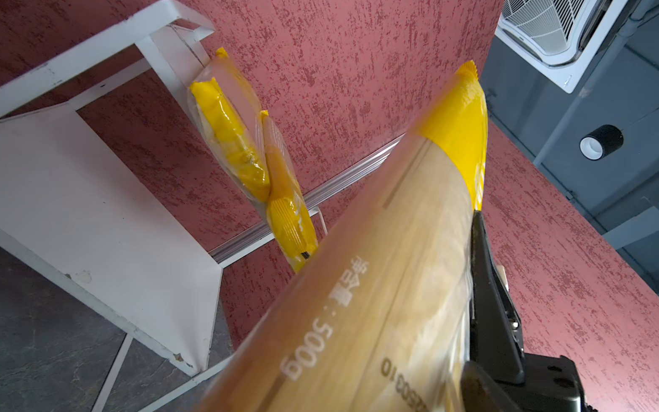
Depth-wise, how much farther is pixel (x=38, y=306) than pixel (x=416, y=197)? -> 29.1 centimeters.
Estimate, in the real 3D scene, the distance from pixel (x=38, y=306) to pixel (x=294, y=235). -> 39.3 centimeters.
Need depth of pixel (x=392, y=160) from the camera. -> 11.9 centimeters.
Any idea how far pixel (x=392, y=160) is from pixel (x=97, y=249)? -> 32.2 centimeters.
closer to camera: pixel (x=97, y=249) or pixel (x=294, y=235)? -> Pixel (x=294, y=235).
